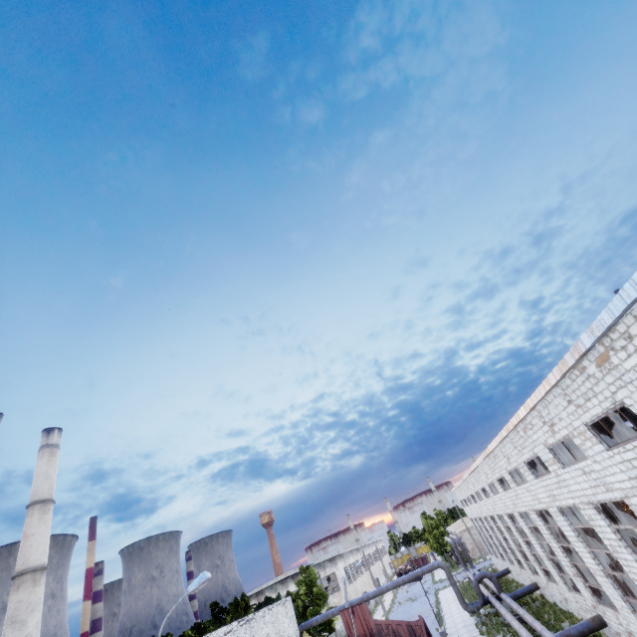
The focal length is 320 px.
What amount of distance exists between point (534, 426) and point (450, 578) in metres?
26.9

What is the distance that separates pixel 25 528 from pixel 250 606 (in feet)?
89.5

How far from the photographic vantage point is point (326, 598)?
37.9 m

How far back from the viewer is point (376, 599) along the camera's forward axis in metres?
65.2

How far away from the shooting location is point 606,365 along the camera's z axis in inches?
382

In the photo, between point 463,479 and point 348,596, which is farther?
point 348,596

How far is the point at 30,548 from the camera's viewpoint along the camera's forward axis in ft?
103

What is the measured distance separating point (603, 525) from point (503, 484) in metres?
13.5

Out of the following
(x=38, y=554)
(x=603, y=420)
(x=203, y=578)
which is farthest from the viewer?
(x=603, y=420)

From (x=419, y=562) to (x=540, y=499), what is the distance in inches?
2921

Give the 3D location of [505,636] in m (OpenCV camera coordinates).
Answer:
(14.60, 24.88, 24.92)

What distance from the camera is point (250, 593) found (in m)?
53.8

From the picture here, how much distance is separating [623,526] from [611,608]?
9.41 meters

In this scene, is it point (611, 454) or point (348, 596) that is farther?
point (348, 596)

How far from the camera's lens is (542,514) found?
71.5 ft

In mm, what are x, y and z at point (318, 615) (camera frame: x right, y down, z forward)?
(-54, 32211, 34531)

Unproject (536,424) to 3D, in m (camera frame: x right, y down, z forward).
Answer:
(10.69, 5.18, 15.58)

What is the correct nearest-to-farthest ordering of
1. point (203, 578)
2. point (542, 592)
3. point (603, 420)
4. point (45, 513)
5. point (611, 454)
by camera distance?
point (611, 454), point (203, 578), point (542, 592), point (45, 513), point (603, 420)

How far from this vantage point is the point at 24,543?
104 ft

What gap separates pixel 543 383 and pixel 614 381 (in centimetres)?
334

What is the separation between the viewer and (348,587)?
51.4 metres

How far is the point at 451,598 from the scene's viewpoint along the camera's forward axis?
142 ft

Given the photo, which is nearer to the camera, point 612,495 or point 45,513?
point 612,495
